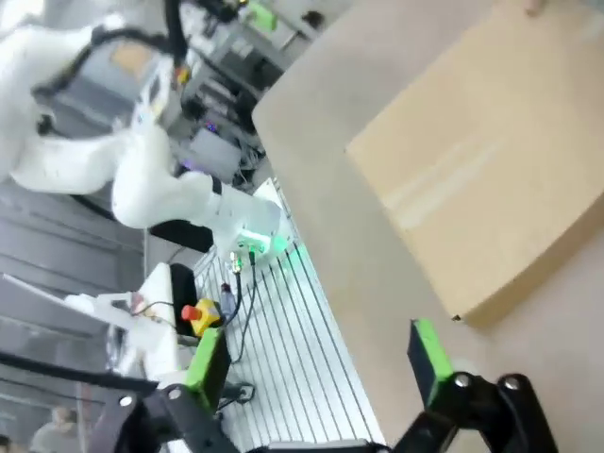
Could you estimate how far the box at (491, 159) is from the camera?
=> 27.4 centimeters, roughly.
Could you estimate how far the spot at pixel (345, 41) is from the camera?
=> 67.1 centimeters, roughly.
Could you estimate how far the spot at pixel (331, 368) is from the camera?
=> 59.7 centimeters, roughly.
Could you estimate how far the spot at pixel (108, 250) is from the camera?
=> 305.2 centimeters, roughly.
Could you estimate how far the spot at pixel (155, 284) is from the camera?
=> 99.0 centimeters, roughly.
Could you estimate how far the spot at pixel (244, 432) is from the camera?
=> 67.7 centimeters, roughly.
